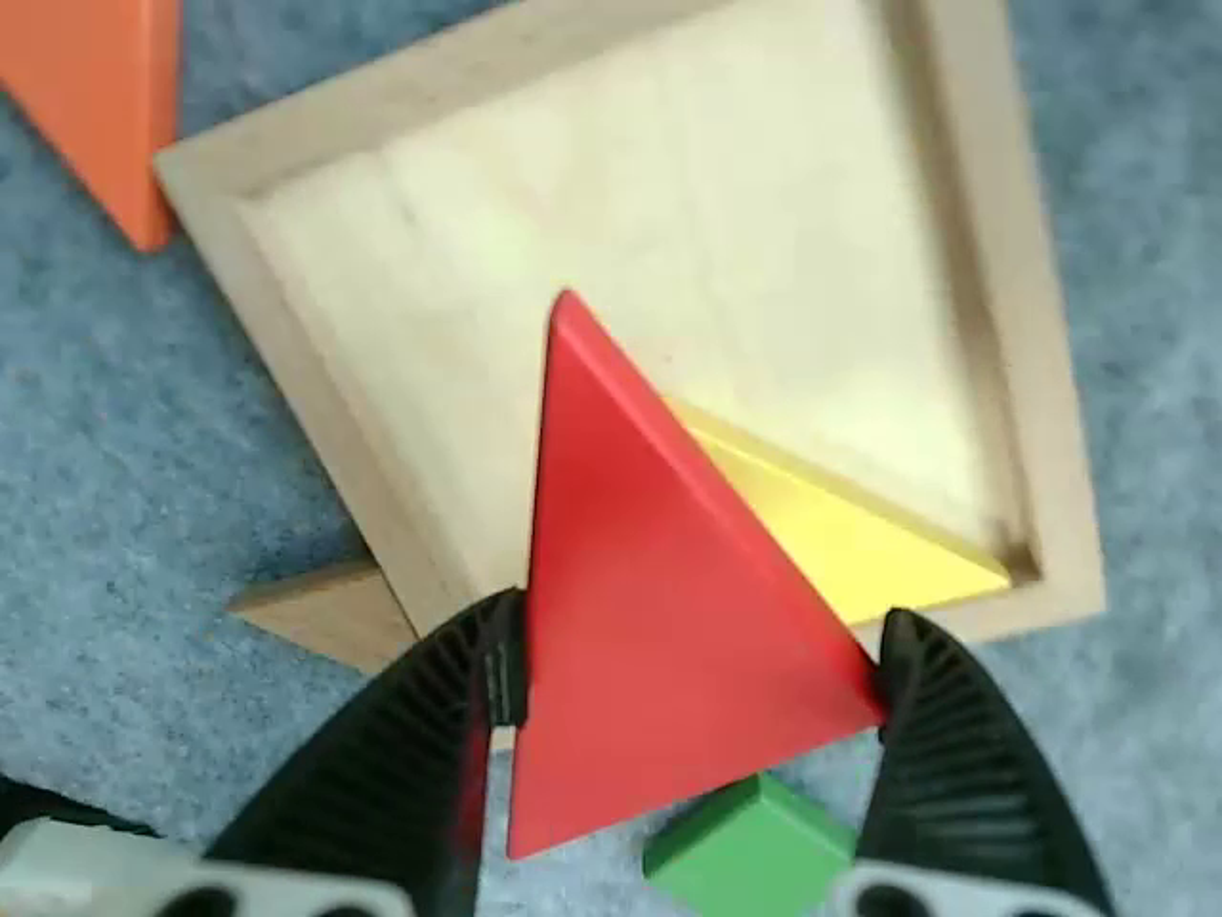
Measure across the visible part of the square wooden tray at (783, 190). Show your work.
Physical size ≈ 12.8 cm
Opposite edges: (241, 319), (1062, 319)
Size in the image = 1062 - 241 = 821 px
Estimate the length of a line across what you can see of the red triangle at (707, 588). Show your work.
Physical size ≈ 3.6 cm
Opposite edges: (529, 574), (820, 598)
Size in the image = √((820 - 529)² + (598 - 574)²) = 292 px
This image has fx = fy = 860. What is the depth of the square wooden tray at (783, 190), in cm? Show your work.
Depth = focal length × physical size / size in the image = 860 × 12.8 / 821 = 13.4 cm
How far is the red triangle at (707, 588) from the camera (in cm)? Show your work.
Depth = focal length × physical size / size in the image = 860 × 3.6 / 292 = 10.6 cm
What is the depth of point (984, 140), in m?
0.122
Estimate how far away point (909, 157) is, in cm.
12.8
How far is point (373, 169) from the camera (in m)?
0.130
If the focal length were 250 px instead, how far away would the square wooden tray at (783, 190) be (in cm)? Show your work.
Depth = focal length × physical size / size in the image = 250 × 12.8 / 821 = 3.9 cm
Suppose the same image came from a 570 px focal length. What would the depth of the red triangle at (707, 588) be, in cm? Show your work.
Depth = focal length × physical size / size in the image = 570 × 3.6 / 292 = 7.0 cm
